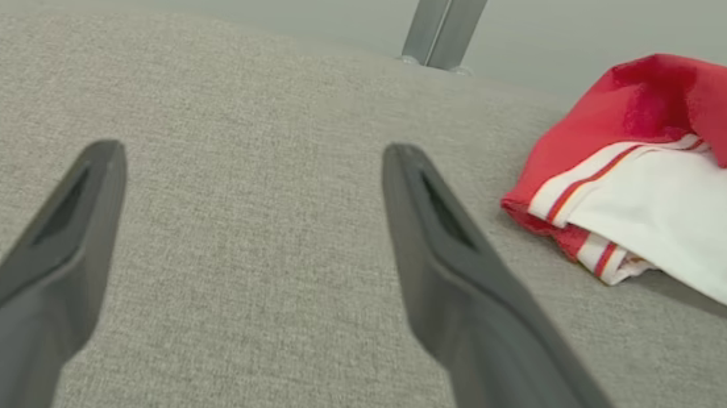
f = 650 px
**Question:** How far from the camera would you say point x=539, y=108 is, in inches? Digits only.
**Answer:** 17.7

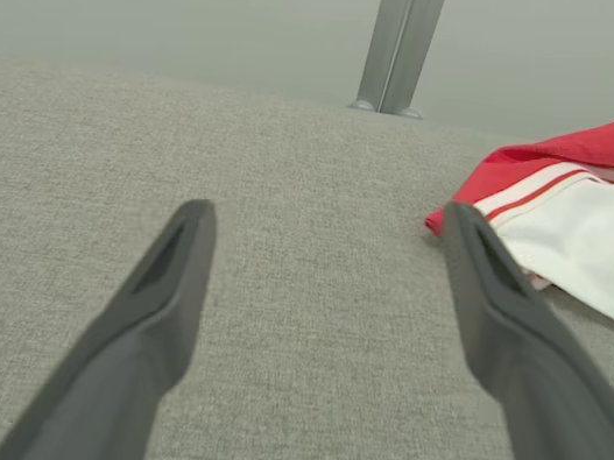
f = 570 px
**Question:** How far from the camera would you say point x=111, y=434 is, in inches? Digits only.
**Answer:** 2.6

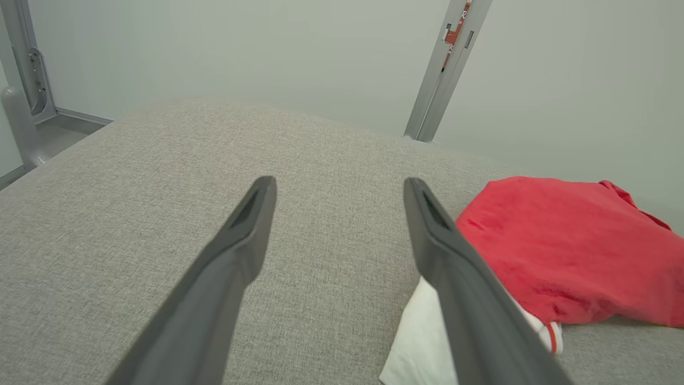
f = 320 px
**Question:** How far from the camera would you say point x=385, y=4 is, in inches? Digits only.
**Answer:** 24.6

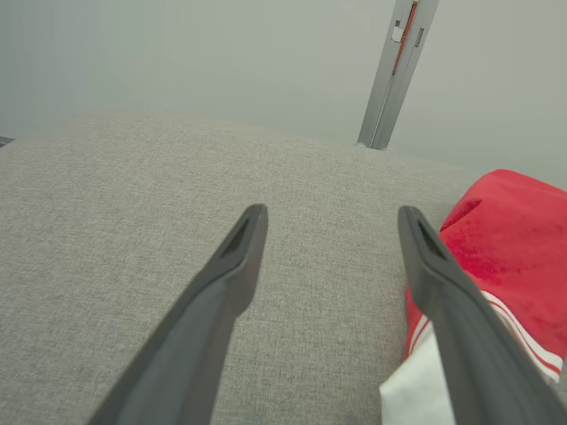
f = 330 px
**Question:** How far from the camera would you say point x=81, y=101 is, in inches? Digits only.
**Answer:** 30.4

